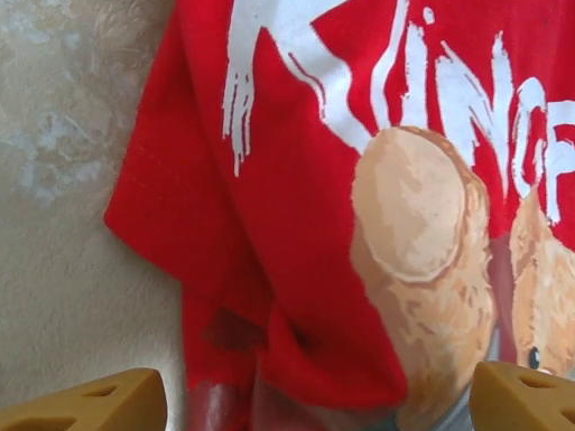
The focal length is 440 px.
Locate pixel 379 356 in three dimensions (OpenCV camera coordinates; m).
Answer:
(0.020, 0.030, 0.092)

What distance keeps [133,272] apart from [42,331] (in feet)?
0.081

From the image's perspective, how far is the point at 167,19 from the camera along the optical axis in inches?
5.01

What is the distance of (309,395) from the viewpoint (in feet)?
0.314

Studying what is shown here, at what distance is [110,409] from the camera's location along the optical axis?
0.074 m

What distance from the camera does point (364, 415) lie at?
95 mm

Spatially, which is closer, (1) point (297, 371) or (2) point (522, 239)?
(1) point (297, 371)

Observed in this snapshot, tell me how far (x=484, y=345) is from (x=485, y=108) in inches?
2.88

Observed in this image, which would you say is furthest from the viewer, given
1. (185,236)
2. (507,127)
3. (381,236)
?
(507,127)

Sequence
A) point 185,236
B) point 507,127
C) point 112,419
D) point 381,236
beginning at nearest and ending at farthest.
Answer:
point 112,419, point 381,236, point 185,236, point 507,127

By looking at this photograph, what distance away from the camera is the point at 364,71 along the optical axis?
0.102 meters

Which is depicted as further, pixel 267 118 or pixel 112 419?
pixel 267 118

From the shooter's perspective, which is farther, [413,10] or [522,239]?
[522,239]

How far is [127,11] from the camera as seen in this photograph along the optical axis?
0.121 m

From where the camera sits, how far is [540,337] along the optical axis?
0.505ft

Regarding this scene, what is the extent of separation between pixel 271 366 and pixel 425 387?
35mm

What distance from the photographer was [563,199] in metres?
0.184

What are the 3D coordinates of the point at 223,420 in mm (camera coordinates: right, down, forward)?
(-18, 57, 122)

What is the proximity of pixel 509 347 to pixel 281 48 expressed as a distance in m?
0.100

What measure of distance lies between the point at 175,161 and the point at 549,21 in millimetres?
160

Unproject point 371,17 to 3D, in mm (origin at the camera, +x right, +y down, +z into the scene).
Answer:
(20, -48, 105)

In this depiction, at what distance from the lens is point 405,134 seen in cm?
10.8

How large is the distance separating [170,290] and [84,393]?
0.147 ft
